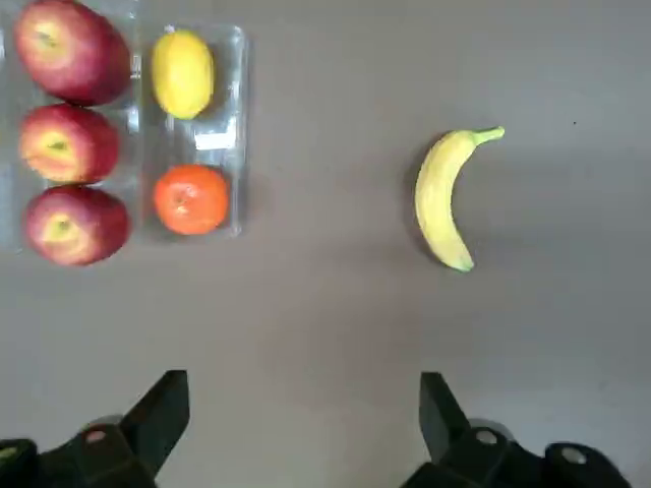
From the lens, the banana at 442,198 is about 44.8 cm away.
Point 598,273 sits 49.7 cm from the camera.
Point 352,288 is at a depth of 50.4 cm.
